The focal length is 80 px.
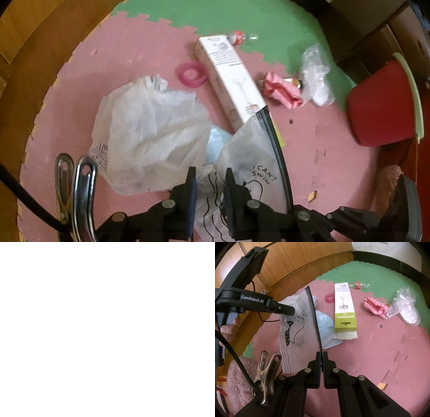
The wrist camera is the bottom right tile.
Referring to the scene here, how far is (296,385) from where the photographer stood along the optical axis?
5.5cm

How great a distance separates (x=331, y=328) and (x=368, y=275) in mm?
421

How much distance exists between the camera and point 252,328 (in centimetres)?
35.0

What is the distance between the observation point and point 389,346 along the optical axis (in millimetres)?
158

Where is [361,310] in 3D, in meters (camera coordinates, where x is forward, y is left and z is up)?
(0.243, -0.126, 0.063)

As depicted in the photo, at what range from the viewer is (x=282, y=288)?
0.38 meters

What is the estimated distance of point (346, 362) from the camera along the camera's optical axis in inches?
7.03

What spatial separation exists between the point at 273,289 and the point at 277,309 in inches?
13.37

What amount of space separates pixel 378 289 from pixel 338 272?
0.988 ft

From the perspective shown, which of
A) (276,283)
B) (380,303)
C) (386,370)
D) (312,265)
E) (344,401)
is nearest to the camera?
(344,401)

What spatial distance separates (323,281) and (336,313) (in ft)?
1.04

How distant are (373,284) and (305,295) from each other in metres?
0.35

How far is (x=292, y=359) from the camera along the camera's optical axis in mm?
153

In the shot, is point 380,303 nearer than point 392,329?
No

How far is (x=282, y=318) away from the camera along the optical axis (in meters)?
0.17

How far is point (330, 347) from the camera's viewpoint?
0.20 metres

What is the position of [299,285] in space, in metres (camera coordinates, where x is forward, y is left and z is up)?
(0.444, 0.140, 0.265)

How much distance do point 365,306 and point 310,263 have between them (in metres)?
0.42

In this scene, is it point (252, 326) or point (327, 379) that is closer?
point (327, 379)

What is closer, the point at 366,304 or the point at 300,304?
the point at 300,304

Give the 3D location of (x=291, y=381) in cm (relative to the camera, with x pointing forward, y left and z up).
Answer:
(6.4, 3.0, -4.9)

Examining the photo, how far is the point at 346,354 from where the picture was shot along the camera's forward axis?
0.618ft

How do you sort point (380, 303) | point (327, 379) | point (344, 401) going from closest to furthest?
1. point (344, 401)
2. point (327, 379)
3. point (380, 303)
